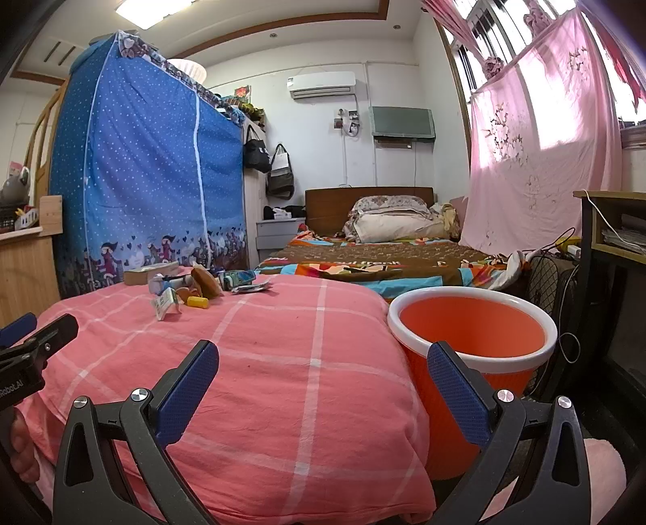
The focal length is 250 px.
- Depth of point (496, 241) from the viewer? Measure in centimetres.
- 129.5 centimetres
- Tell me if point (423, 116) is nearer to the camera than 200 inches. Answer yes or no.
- yes
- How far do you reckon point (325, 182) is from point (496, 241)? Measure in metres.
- 1.966 metres
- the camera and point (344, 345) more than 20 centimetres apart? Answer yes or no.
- yes
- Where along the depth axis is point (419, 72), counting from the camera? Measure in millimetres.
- 2248 millimetres
